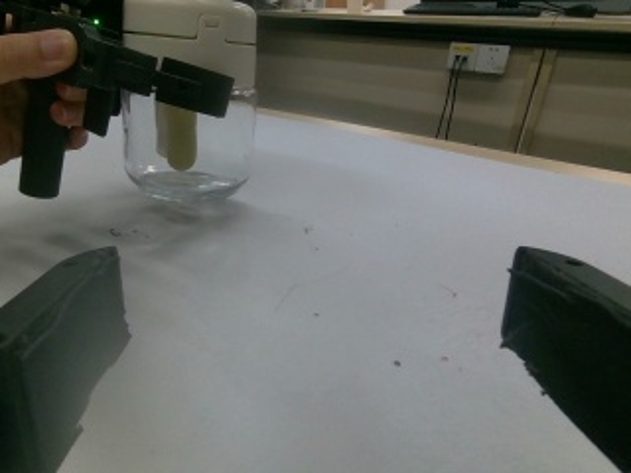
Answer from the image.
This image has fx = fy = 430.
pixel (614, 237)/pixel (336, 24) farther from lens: Pixel (336, 24).
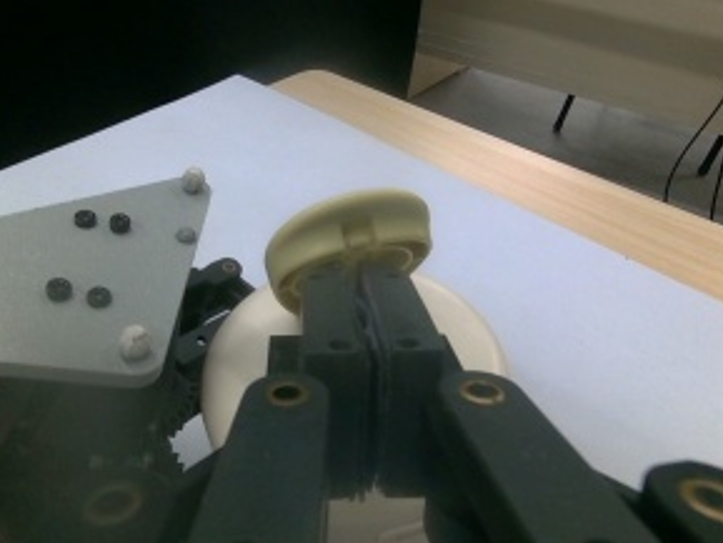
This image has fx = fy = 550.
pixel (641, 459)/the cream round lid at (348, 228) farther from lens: Pixel (641, 459).
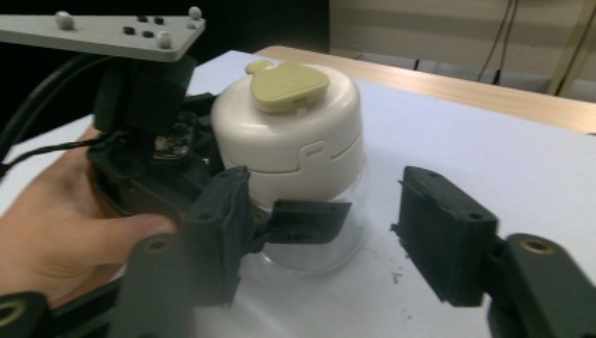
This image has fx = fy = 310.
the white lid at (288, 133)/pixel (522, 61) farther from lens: Pixel (522, 61).
